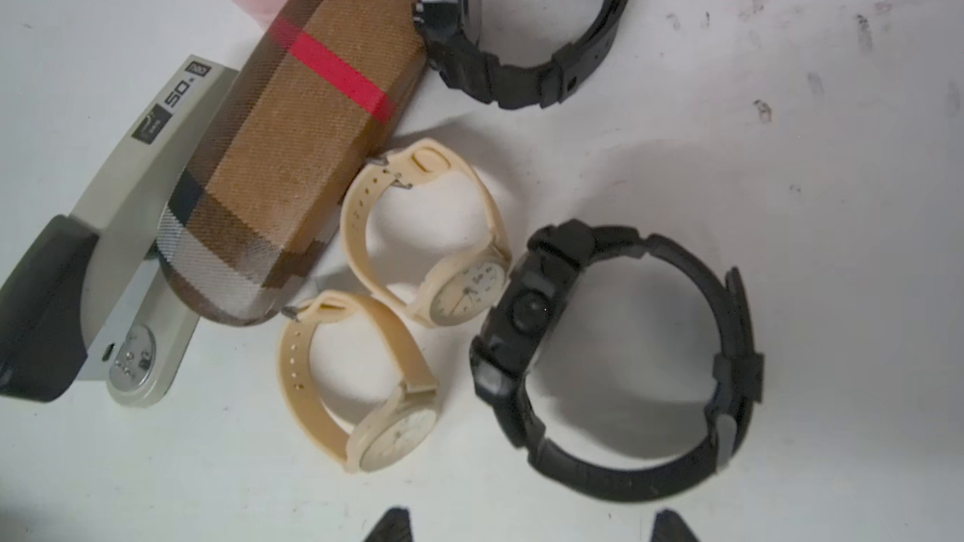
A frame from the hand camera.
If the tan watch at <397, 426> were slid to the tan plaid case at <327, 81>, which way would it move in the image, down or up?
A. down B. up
B

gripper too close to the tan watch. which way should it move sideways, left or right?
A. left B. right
B

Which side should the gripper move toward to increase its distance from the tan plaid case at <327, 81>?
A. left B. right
B

